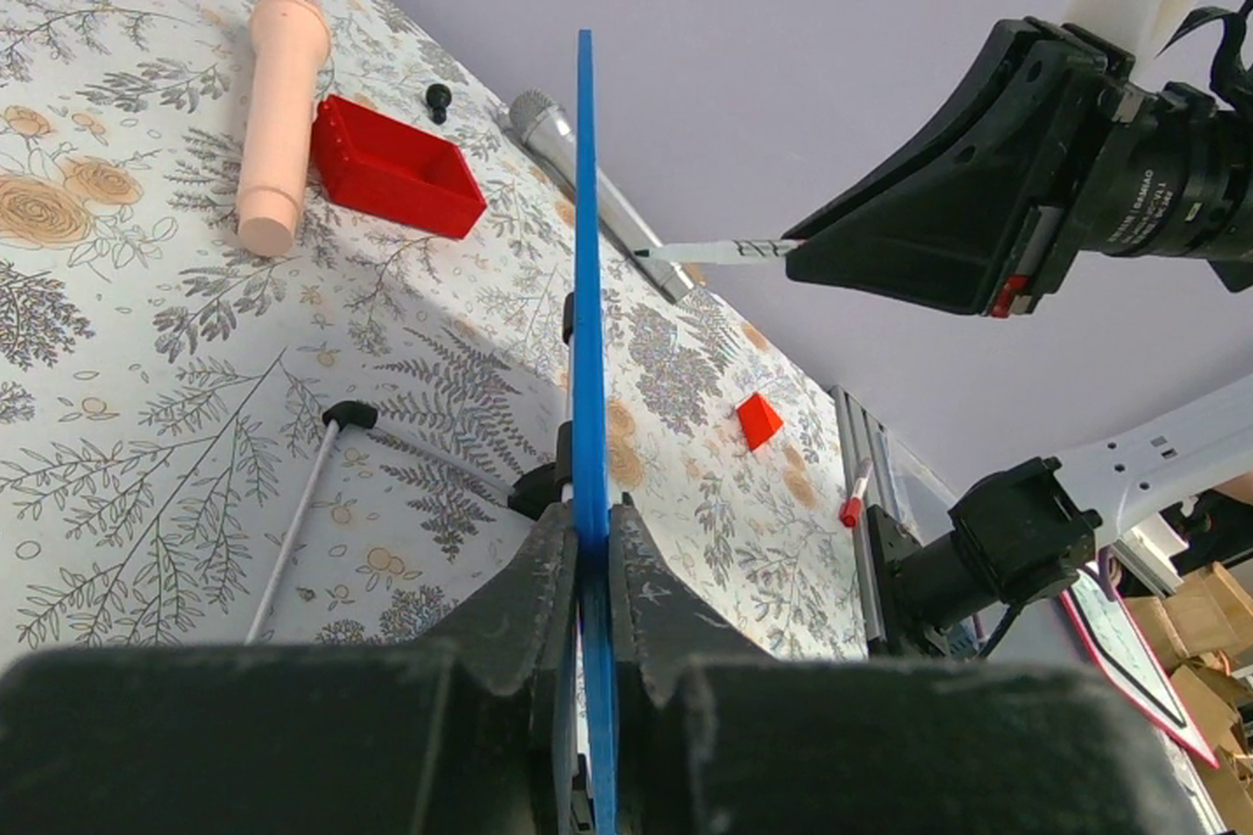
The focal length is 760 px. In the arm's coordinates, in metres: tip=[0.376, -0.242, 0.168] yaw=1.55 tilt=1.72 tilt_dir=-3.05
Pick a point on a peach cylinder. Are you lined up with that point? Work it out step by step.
Peach cylinder: at (291, 42)
Going straight down, the gripper lands at: (282, 807)
Error right in the image ≈ -0.148 m
Error up in the image ≈ 0.391 m
Image right, in the arm's axes = (cos(yaw), sin(yaw)) = (cos(1.55), sin(1.55)) = (0.021, 1.000)
Image up, in the arm's axes = (-sin(yaw), cos(yaw)) = (-1.000, 0.021)
Move = error right × image right + error up × image up = -0.148 × (0.021, 1.000) + 0.391 × (-1.000, 0.021) = (-0.394, -0.140) m
Goal = tip + move = (0.376, -0.242) + (-0.394, -0.140) = (-0.018, -0.382) m
Distance to move = √((-0.394)² + (-0.140)²) = 0.418 m
Lined up (within 0.02 m)? 0.418 ≥ 0.02, so no
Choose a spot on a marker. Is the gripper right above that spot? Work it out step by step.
Marker: at (730, 252)
Going straight down, the gripper lands at: (282, 807)
Error right in the image ≈ 0.069 m
Error up in the image ≈ 0.193 m
Image right, in the arm's axes = (cos(yaw), sin(yaw)) = (cos(1.55), sin(1.55)) = (0.021, 1.000)
Image up, in the arm's axes = (-sin(yaw), cos(yaw)) = (-1.000, 0.021)
Move = error right × image right + error up × image up = 0.069 × (0.021, 1.000) + 0.193 × (-1.000, 0.021) = (-0.192, 0.073) m
Goal = tip + move = (0.376, -0.242) + (-0.192, 0.073) = (0.184, -0.169) m
Distance to move = √((-0.192)² + 0.073²) = 0.205 m
Lined up (within 0.02 m)? 0.205 ≥ 0.02, so no
